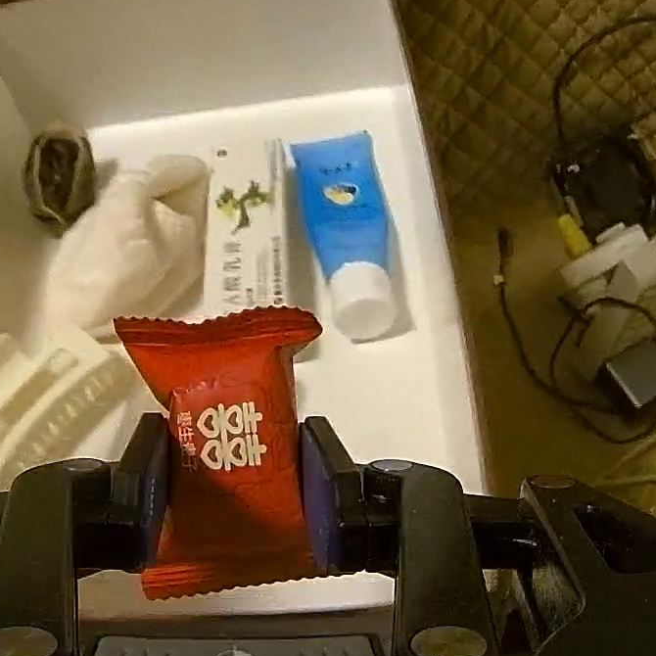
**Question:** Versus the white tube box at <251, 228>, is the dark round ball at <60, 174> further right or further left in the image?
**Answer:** left

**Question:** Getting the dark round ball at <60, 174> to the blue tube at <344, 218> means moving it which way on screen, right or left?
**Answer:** right

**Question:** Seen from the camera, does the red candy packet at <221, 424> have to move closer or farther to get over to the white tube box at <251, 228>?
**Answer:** farther

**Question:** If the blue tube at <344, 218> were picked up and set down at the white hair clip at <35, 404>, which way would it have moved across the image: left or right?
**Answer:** left

